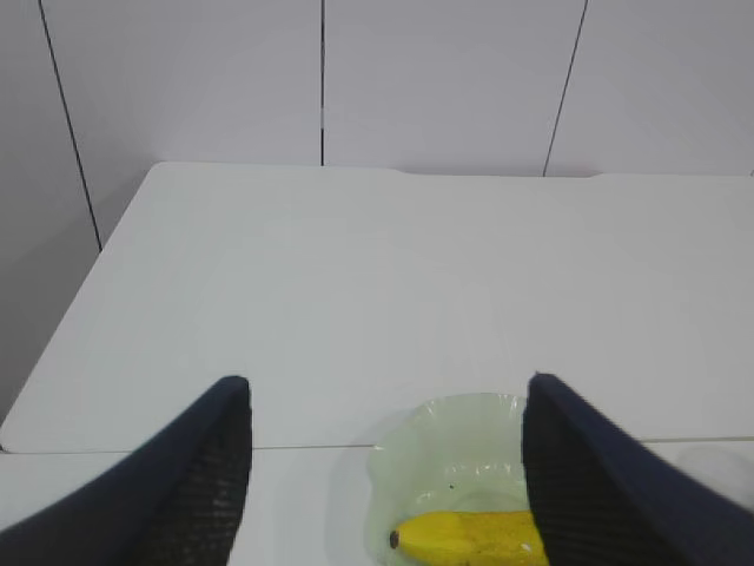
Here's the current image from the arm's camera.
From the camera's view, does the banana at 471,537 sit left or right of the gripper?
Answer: right
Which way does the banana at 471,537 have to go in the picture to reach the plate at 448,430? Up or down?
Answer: up
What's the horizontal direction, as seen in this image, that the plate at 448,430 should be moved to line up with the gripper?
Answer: left
